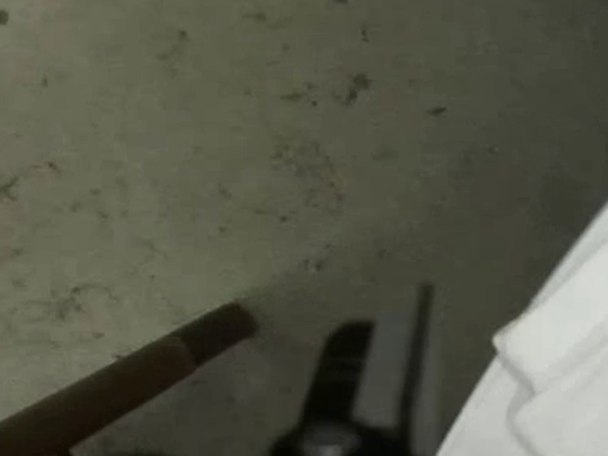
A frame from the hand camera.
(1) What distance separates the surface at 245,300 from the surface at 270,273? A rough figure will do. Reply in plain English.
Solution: Between the surface at 245,300 and the surface at 270,273, the distance is 4 cm.
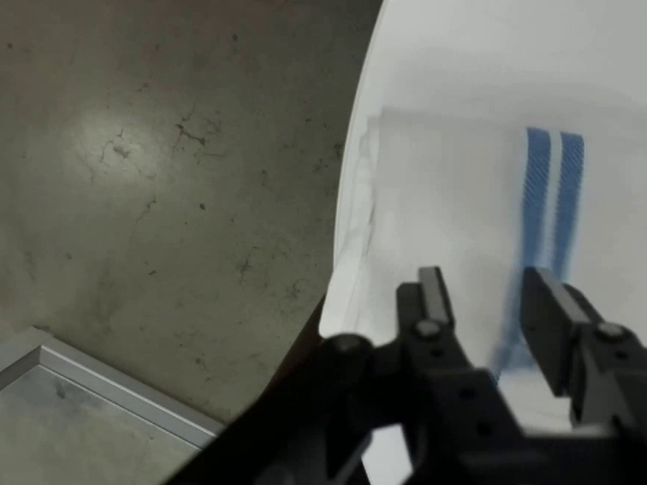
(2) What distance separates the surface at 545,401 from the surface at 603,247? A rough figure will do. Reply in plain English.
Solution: Between the surface at 545,401 and the surface at 603,247, the distance is 11 cm.
